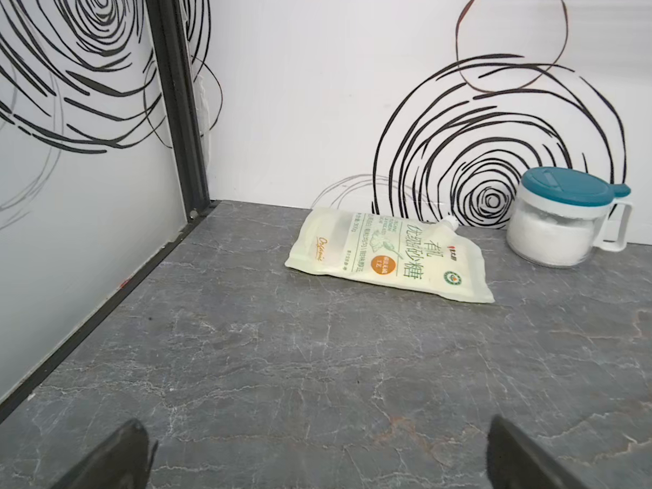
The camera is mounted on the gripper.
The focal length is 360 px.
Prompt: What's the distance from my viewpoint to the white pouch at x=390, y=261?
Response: 15.2 inches.

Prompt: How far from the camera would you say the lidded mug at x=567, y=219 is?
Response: 14.7 inches.

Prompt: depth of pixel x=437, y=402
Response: 10.4 inches.

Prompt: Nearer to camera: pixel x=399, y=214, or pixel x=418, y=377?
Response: Pixel x=418, y=377.

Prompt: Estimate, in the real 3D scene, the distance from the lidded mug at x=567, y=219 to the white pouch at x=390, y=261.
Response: 7.2 inches.

